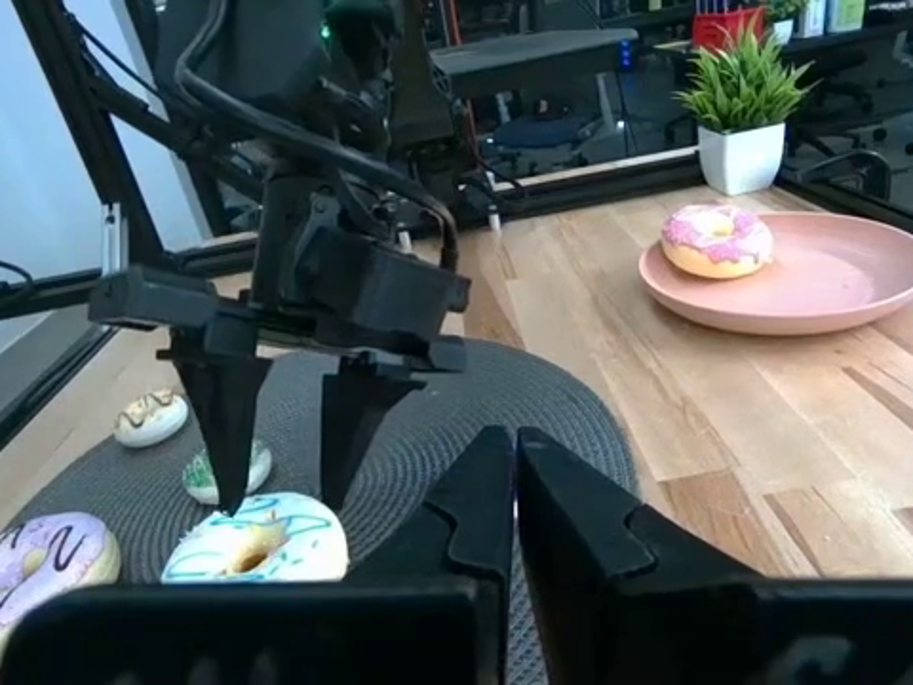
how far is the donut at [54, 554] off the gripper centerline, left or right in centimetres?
left: 20.9 cm
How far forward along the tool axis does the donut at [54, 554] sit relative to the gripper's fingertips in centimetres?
approximately 14.9 cm
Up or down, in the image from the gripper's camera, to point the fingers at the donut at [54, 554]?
down
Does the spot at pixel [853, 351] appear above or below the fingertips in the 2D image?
above
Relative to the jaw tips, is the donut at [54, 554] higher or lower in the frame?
lower
